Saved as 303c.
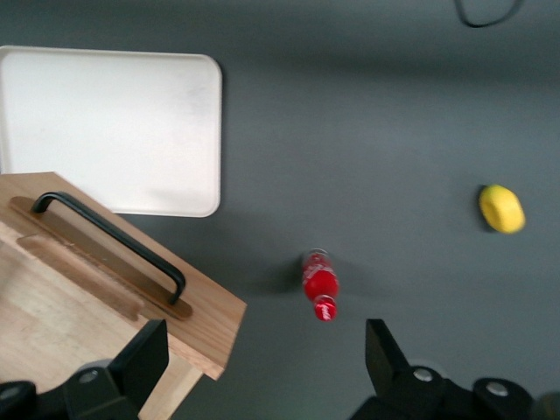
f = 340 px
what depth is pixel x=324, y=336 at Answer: about 647 mm
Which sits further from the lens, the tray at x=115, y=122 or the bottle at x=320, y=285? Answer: the tray
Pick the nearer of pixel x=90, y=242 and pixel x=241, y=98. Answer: pixel x=90, y=242
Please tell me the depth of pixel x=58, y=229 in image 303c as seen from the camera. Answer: about 315 mm
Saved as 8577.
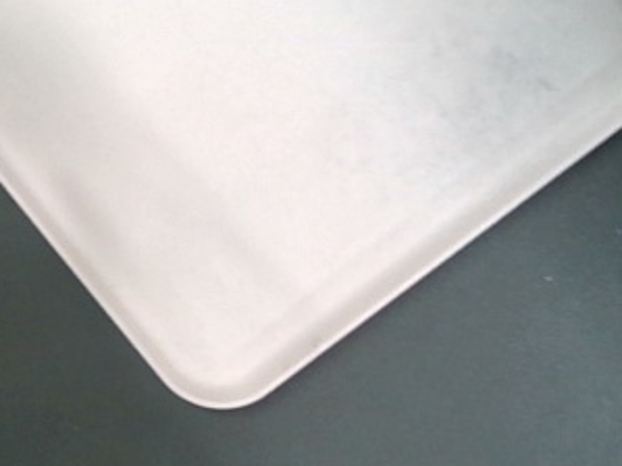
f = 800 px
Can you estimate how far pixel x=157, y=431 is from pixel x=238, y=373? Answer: about 51 mm
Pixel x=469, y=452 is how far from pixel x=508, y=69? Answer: about 178 mm
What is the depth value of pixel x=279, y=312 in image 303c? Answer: about 639 mm
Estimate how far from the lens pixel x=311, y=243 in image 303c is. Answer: about 612 mm
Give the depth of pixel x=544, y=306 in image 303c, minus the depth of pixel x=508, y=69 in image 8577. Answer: 256 mm
